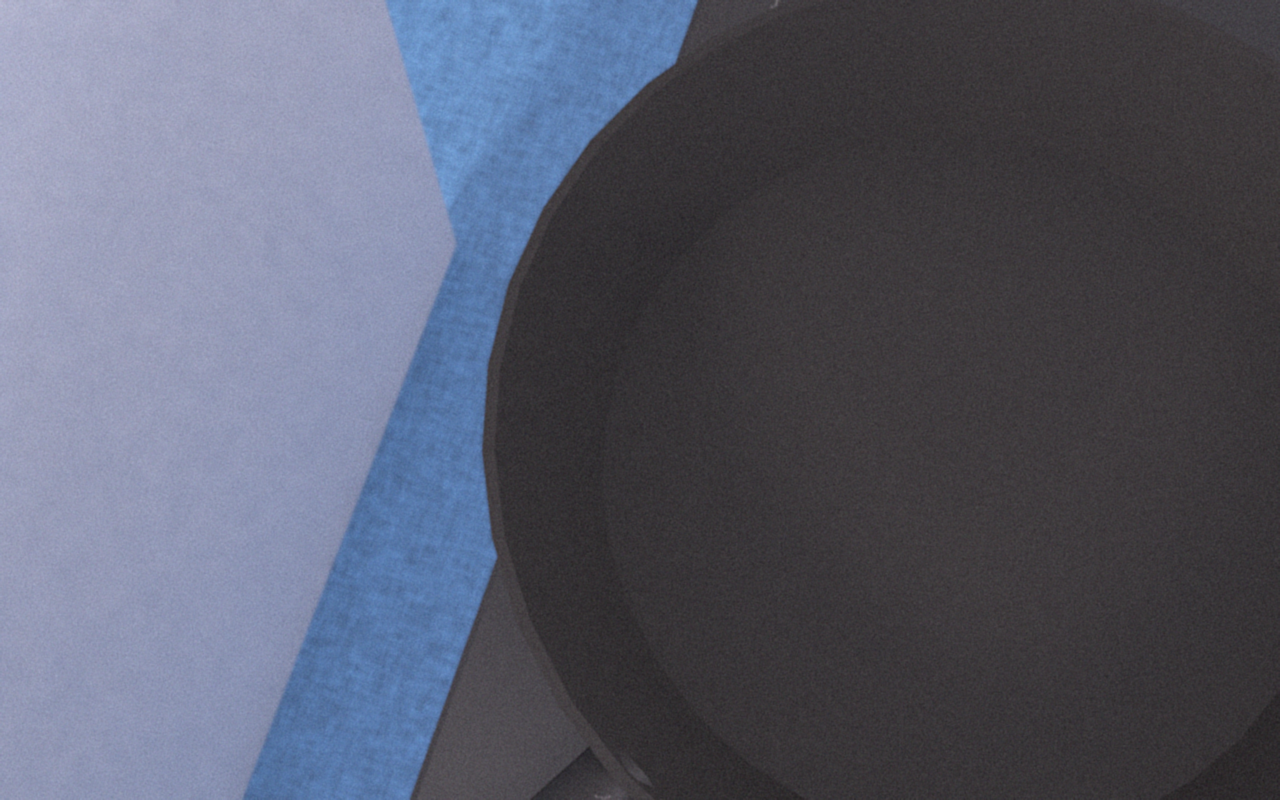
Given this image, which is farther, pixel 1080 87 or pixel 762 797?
pixel 1080 87

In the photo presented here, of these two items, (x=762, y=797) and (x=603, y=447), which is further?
(x=603, y=447)

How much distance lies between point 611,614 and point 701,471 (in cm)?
4.5

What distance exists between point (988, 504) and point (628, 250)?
11.2 cm

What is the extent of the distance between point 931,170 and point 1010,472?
0.085 m

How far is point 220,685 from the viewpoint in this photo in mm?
1057

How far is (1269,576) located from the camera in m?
0.444

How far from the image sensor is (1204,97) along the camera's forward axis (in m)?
0.450

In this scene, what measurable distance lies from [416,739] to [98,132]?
0.634m

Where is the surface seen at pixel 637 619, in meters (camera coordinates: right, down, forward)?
(-0.001, 0.055, 0.442)

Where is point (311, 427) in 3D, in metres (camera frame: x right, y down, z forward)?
(-0.200, 0.017, 1.076)

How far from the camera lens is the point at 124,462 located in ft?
2.606

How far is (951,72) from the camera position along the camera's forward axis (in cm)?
46.4

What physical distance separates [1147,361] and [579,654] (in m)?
0.169

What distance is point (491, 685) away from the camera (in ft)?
1.449

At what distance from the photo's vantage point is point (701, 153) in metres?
0.456

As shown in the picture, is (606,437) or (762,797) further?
(606,437)

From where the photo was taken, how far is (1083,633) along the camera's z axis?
44.0 centimetres

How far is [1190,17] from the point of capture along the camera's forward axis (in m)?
0.442

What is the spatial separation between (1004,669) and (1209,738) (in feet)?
0.170

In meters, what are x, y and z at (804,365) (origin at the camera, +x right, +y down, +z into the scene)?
(0.043, -0.009, 0.460)
